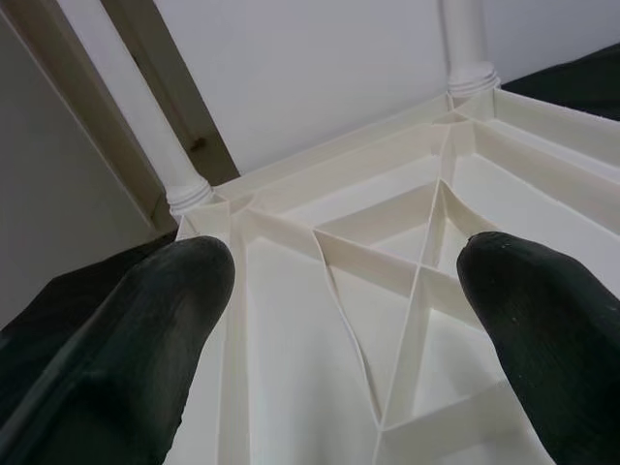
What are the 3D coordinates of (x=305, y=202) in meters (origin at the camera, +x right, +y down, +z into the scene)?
(-0.009, -0.024, 0.356)

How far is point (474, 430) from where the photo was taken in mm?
145

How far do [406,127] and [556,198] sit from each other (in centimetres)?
16.9

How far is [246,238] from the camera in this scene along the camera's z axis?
1.095ft

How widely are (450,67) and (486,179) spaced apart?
16.8 centimetres

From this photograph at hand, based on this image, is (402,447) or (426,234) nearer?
(402,447)

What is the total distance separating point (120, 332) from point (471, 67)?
0.422 meters

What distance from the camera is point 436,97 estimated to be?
427 millimetres

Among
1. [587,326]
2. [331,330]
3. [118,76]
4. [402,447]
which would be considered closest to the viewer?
[587,326]

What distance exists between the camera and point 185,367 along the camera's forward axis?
0.242 ft

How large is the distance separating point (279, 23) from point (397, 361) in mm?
351

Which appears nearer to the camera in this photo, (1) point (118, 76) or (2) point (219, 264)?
(2) point (219, 264)

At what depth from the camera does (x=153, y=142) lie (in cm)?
35.1

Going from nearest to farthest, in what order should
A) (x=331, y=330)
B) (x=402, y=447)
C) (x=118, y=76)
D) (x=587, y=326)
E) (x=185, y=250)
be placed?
(x=587, y=326), (x=185, y=250), (x=402, y=447), (x=331, y=330), (x=118, y=76)

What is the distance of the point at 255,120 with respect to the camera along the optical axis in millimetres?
431

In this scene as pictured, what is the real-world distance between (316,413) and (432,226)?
0.133m

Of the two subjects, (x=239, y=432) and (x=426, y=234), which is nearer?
(x=239, y=432)

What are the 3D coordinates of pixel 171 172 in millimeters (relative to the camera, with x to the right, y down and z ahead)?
(-134, -53, 361)

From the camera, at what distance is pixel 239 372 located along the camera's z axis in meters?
0.207

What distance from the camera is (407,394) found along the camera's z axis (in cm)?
16.6

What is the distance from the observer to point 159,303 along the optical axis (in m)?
0.067

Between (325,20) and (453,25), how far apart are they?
12.7 centimetres

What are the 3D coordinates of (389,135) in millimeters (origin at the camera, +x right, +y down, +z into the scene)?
(72, -91, 376)
